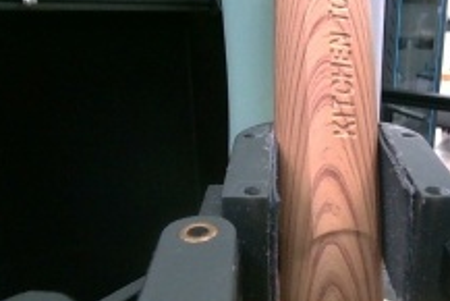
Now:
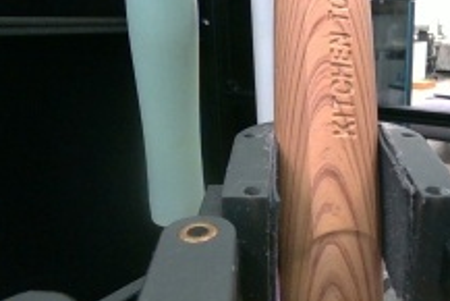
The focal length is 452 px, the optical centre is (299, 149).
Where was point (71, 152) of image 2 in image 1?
[104, 128]
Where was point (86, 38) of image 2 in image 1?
[121, 16]
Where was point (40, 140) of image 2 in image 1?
[75, 115]
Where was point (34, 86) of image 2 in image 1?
[71, 61]
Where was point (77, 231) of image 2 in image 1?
[108, 205]
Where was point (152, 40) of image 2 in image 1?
out of view
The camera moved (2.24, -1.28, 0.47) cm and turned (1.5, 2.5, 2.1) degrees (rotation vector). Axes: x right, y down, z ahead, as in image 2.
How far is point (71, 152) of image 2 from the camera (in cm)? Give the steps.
In image 1: (104, 128)
Lens distortion: small
Without the rotation = (104, 128) rotated by (-1.5, -2.5, -2.1) degrees = (80, 147)
Parallax in x = 80 − 71 = 9 px, too small to triangulate
Estimated depth ≈ 119.6 cm
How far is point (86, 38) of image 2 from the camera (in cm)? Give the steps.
In image 1: (121, 16)
Lens distortion: small
Without the rotation = (121, 16) rotated by (-1.5, -2.5, -2.1) degrees = (95, 33)
Parallax in x = 95 − 86 = 9 px, too small to triangulate
Estimated depth ≈ 116.9 cm
